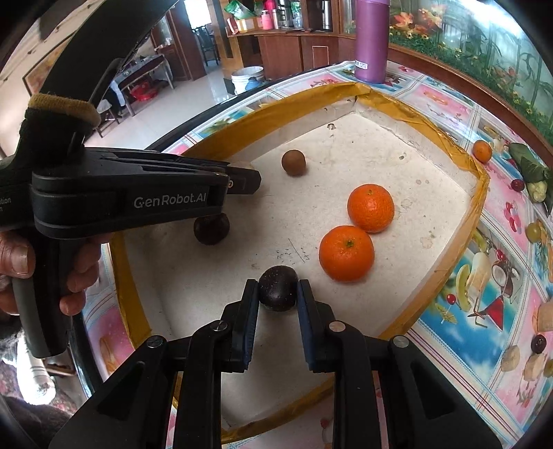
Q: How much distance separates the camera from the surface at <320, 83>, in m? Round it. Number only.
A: 0.30
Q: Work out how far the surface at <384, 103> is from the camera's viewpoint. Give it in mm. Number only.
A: 179
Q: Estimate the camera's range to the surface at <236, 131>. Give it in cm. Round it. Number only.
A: 17
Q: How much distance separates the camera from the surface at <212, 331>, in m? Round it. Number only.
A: 0.07
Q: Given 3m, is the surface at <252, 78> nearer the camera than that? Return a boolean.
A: true
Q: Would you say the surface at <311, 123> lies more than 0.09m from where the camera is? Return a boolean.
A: true
